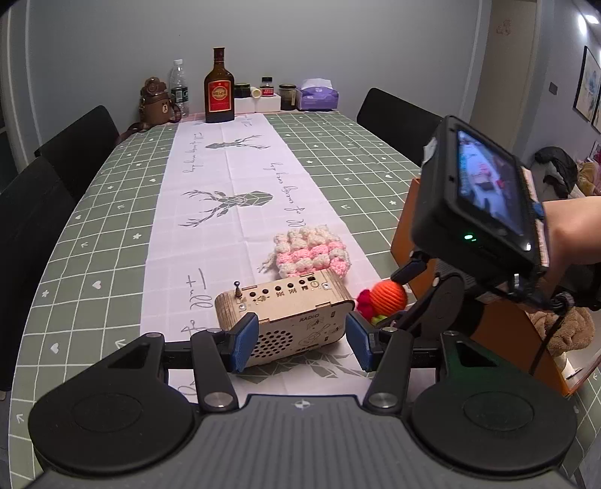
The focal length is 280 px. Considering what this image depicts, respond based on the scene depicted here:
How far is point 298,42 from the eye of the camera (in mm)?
852

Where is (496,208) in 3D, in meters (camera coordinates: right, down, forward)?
(0.092, -0.020, 0.109)

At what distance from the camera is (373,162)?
2.085ft

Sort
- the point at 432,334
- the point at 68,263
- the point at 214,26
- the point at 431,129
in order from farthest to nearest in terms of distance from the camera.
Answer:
1. the point at 214,26
2. the point at 431,129
3. the point at 68,263
4. the point at 432,334

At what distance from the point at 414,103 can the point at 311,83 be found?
0.56 meters

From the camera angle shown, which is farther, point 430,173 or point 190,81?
point 190,81

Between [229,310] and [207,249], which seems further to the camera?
[207,249]

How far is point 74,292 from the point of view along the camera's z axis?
0.926 feet

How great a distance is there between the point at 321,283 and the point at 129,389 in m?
0.20

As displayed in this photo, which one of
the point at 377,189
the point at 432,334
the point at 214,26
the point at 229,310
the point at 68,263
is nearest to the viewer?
the point at 432,334

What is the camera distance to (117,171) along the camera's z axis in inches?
21.23

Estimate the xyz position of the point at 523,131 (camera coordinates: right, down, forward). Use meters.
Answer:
(1.873, -1.006, 1.648)

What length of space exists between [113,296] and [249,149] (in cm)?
47.3

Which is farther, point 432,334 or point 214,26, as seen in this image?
point 214,26

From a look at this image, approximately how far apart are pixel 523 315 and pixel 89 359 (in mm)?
416

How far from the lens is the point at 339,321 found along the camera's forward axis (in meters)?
0.25

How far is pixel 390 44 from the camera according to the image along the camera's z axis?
36.71 inches

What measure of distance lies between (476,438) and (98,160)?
844mm

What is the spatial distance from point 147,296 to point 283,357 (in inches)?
7.12

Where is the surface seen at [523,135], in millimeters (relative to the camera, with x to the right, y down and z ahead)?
(1884, -971, 1673)

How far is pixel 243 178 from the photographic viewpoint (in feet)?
1.73

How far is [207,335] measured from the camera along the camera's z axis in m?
0.10

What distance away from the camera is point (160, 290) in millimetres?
308
